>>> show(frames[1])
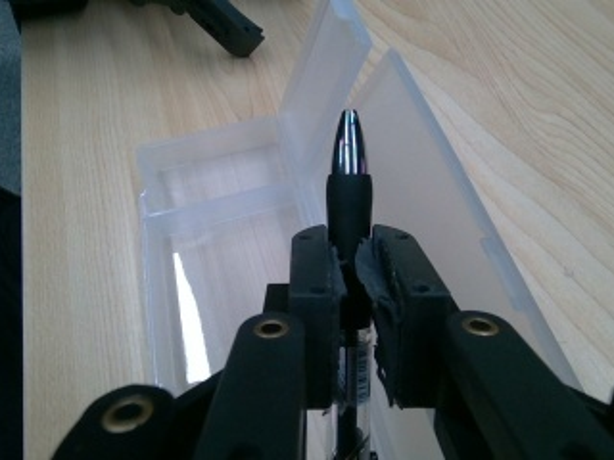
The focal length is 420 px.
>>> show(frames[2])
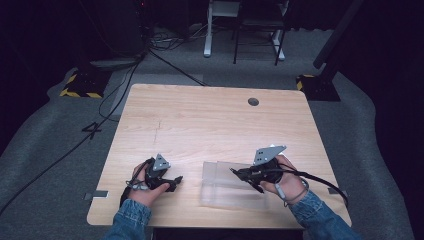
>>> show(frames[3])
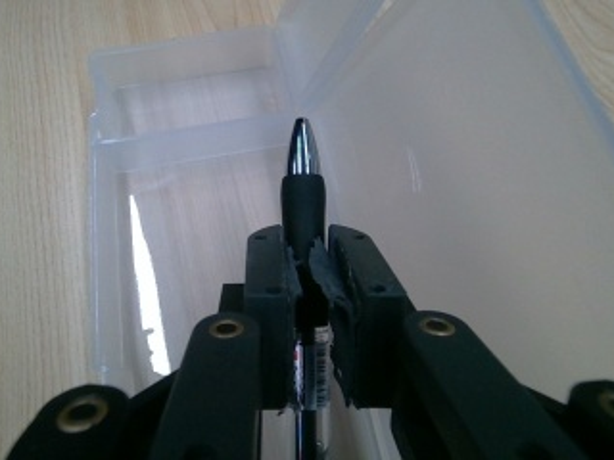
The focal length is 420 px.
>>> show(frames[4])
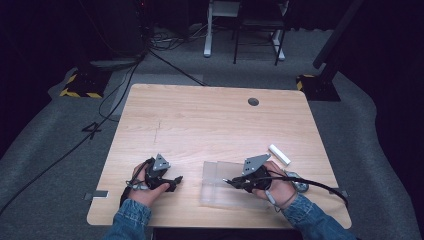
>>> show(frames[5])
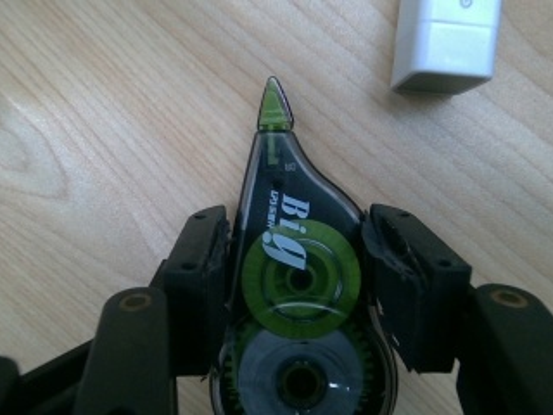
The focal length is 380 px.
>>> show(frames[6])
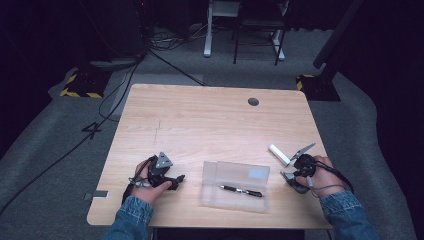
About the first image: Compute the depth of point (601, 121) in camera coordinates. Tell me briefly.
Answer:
That's 21.5 cm.
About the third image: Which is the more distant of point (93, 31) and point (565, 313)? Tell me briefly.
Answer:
Point (93, 31) is the farther one.
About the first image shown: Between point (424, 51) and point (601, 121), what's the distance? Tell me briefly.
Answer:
Around 10.4 cm.
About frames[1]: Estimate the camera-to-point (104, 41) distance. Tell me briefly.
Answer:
The depth is 27.4 cm.
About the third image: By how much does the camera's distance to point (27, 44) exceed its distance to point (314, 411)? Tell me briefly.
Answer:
About 8.3 cm further away.
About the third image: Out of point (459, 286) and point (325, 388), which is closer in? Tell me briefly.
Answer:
Point (325, 388) is closer.
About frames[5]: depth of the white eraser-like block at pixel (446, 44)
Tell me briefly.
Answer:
Maybe 8.9 cm.
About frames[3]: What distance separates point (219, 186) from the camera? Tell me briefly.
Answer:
15.2 cm, roughly.
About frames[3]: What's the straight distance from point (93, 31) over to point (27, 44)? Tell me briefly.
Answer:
~2.9 cm
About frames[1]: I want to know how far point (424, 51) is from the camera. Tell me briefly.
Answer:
That's 25.0 cm.
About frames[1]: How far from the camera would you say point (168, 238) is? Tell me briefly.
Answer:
20.0 cm.
